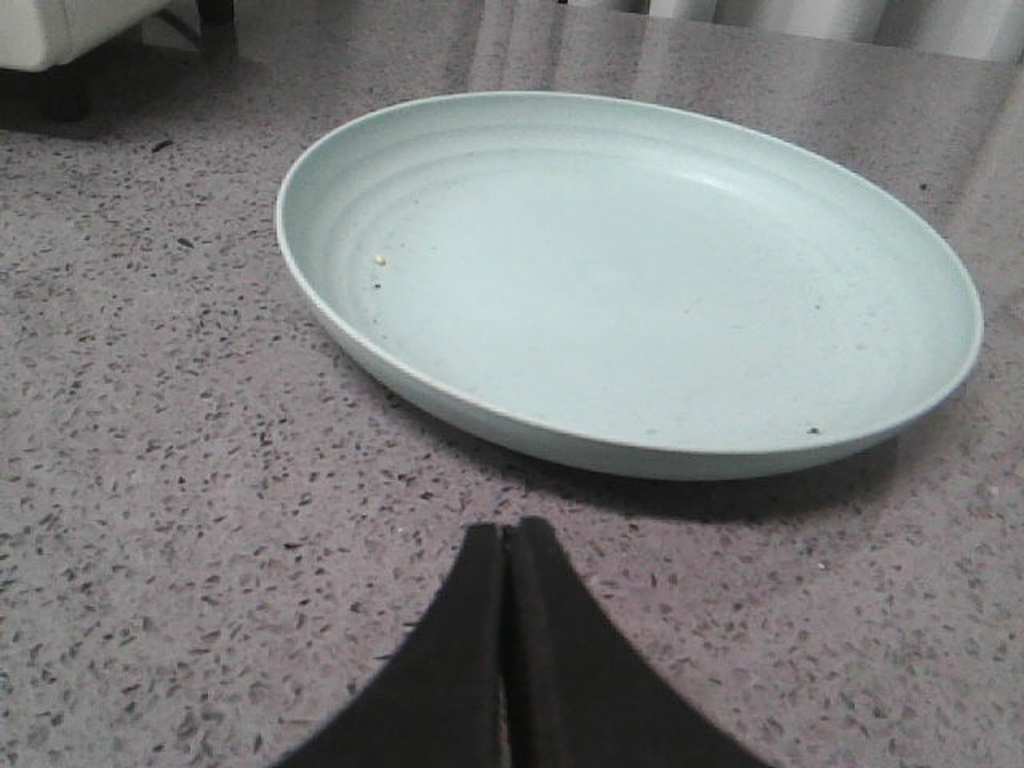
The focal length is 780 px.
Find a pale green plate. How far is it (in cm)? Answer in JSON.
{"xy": [624, 272], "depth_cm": 25.9}
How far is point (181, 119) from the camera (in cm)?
32.4
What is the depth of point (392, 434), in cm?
19.3
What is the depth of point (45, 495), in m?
0.167
